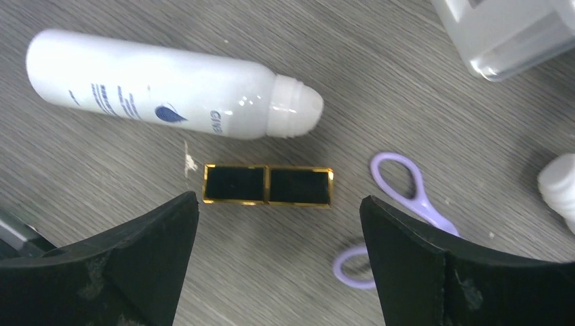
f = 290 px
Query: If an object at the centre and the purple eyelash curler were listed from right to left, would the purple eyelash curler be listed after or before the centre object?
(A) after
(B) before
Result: (B)
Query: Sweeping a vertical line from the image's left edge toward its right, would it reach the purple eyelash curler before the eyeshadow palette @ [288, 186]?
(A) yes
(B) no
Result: (B)
